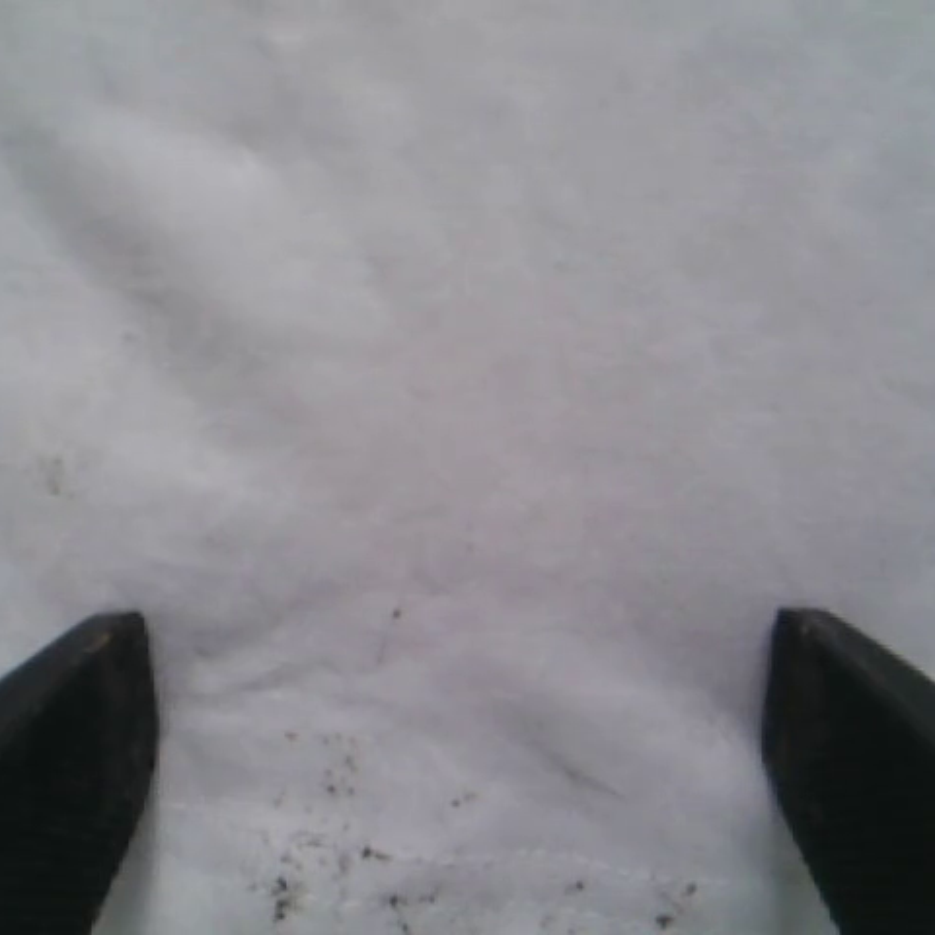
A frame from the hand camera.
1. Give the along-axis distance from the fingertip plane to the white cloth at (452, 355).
0.9cm
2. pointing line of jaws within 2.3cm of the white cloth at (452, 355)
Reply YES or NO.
NO
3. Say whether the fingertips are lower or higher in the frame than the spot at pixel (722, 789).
higher
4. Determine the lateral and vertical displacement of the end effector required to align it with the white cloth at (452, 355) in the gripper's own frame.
left: 0.2cm and up: 4.0cm
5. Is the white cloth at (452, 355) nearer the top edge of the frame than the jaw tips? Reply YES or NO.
YES
